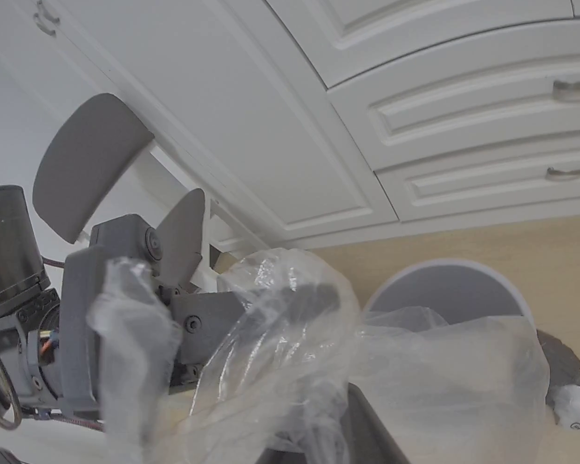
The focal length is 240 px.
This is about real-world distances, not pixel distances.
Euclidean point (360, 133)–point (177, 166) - 0.44 m.
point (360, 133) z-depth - 0.41 m.
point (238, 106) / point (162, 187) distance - 0.50 m.
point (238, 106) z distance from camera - 0.46 m.
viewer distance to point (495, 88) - 0.25 m.
